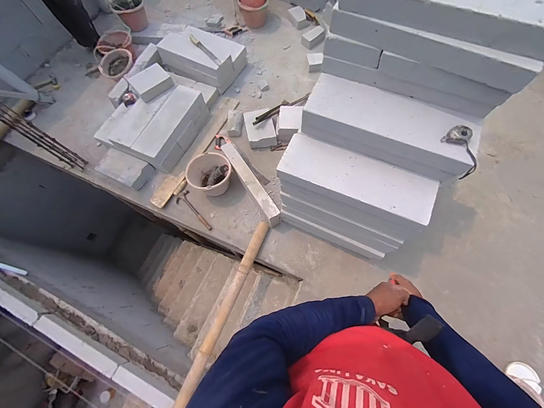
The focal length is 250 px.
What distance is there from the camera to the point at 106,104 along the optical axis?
1.926 meters

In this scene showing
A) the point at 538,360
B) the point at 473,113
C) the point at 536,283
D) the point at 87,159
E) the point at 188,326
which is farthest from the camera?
the point at 188,326

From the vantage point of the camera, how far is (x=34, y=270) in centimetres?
190.2

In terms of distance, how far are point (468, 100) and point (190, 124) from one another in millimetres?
1511

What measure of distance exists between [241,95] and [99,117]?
114.8cm

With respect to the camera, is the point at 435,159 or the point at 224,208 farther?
the point at 224,208

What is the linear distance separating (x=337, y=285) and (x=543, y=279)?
3.601 ft

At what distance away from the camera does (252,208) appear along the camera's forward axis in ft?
5.217

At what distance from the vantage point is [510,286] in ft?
4.395

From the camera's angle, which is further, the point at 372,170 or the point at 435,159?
the point at 372,170

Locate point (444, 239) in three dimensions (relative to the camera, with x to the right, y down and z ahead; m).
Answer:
(1.010, 0.208, 1.448)

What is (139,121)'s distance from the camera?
161.8cm

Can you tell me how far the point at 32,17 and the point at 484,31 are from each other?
2828mm

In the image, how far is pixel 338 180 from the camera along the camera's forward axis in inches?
37.53

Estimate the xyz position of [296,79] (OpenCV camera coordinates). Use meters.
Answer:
(0.186, -0.955, 1.896)

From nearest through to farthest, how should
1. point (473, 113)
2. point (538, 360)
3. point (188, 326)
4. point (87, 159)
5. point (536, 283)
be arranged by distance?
point (473, 113) < point (538, 360) < point (536, 283) < point (87, 159) < point (188, 326)

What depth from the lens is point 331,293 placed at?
1.416m

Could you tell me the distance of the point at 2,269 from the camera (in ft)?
5.181

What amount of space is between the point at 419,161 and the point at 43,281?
252.5 cm

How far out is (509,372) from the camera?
112.8 centimetres

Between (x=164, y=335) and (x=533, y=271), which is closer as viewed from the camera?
(x=533, y=271)

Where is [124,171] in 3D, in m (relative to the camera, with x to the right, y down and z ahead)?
(-0.937, -0.204, 1.572)

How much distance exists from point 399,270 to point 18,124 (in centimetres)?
227.6
